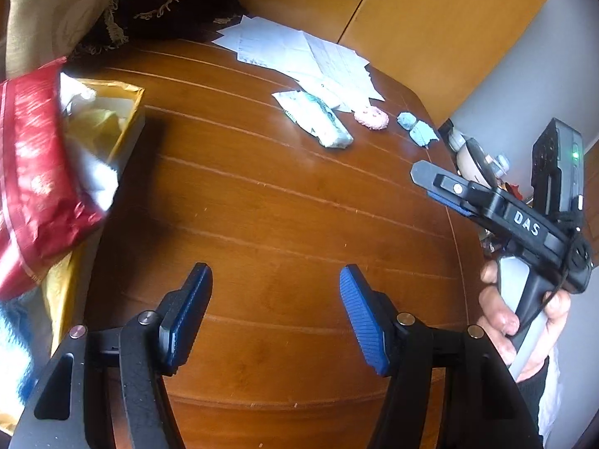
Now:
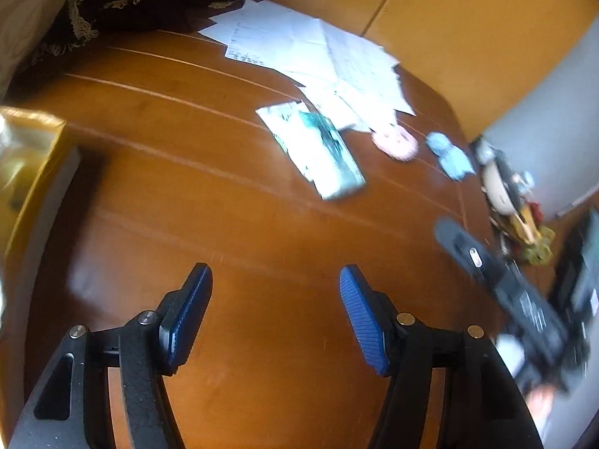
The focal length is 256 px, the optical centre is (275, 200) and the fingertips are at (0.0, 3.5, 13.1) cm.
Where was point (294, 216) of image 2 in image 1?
[307, 160]
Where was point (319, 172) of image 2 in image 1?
[321, 130]
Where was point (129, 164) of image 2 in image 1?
[184, 126]
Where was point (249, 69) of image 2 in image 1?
[257, 69]
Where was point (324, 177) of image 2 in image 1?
[326, 132]
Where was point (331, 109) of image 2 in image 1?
[321, 96]
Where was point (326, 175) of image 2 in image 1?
[327, 131]
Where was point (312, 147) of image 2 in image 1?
[315, 114]
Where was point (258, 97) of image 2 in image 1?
[268, 88]
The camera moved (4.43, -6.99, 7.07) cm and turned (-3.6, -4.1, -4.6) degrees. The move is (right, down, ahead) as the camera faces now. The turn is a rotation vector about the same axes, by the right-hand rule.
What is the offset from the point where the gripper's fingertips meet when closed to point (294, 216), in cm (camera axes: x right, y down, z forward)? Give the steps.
Same point in image 1: (307, 160)
Lens distortion: small
With the camera's turn undone = (307, 160) rotated by (3.6, 4.1, 4.6) degrees = (330, 146)
Disparity in y = 146 - 216 = -70 px
Pixels from centre = 146 - 200 = -54 px
Depth = (focal length * move down - pixels from centre * move ahead) / disparity = (256 * (-6.99) - (-54) * 7.07) / (-70) = (-1789.44 - (-381.78)) / (-70) = -1407.66 / (-70) = 20.1 cm
Right of the camera = (x - centre x) * depth / focal length = (294 - 275) * 20.1 / 256 = 1.5 cm
Down from the camera = (y - centre y) * depth / focal length = (216 - 200) * 20.1 / 256 = 1.3 cm
From the fingertips = (right, down, depth) - fingertips = (1.5, 1.3, 20.1) - (0.0, 3.5, 13.1) = (1.5, -2.2, 7.0) cm
Between the fingers? no
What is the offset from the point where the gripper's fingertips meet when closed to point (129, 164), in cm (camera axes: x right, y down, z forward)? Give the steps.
Same point in image 1: (184, 126)
Lens distortion: too large to triangulate
Estimated depth ~ 17.5 cm
Right of the camera ~ -11.5 cm
Down from the camera ~ -2.9 cm
From the fingertips = (right, down, depth) - fingertips = (-11.5, -2.9, 17.5) - (0.0, 3.5, 13.1) = (-11.5, -6.4, 4.4) cm
Between the fingers? no
